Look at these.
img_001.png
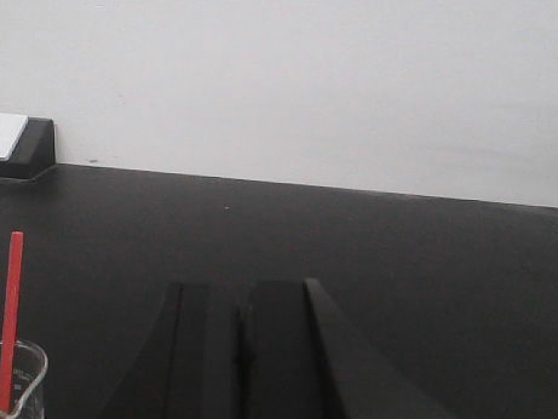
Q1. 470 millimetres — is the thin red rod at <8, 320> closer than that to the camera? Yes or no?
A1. yes

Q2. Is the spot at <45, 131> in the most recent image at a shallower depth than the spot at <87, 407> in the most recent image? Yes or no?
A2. no

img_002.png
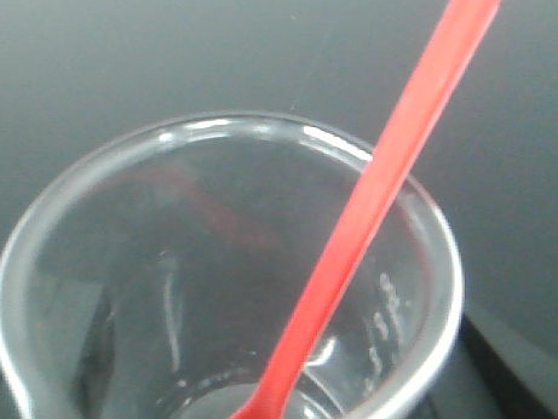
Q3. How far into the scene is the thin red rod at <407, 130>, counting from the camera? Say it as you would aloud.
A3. eighty-two millimetres

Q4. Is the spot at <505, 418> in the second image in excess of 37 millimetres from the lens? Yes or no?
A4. yes

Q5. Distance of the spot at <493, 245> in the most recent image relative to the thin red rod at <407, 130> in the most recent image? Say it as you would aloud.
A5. one hundred forty-nine millimetres

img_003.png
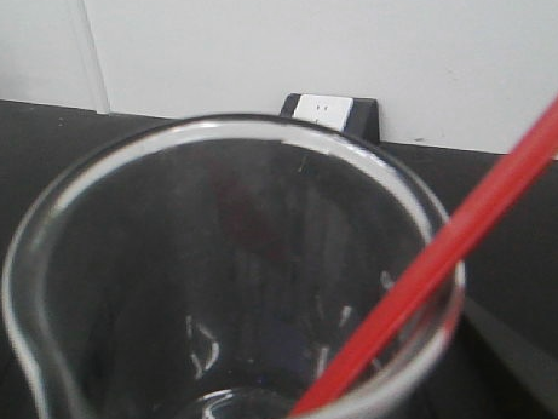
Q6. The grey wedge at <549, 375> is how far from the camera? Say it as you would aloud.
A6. eighty-six millimetres

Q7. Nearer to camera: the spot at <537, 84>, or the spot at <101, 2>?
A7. the spot at <537, 84>

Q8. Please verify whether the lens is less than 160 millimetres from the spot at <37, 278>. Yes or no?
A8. yes

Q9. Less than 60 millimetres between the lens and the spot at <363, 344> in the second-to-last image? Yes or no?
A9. no

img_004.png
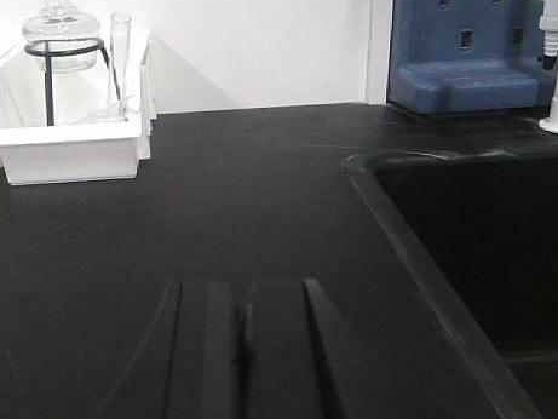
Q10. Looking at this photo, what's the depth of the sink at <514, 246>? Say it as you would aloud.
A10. six hundred eighty-one millimetres

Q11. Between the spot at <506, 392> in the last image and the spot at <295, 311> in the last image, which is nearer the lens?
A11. the spot at <295, 311> in the last image

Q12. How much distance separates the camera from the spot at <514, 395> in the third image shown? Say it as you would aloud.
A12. eighty-four millimetres

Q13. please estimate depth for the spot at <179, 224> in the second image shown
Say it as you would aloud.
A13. one hundred eleven millimetres

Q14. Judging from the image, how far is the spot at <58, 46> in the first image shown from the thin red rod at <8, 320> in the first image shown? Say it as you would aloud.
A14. six hundred six millimetres

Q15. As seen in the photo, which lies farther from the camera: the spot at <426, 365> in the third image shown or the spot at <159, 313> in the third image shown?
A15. the spot at <159, 313> in the third image shown

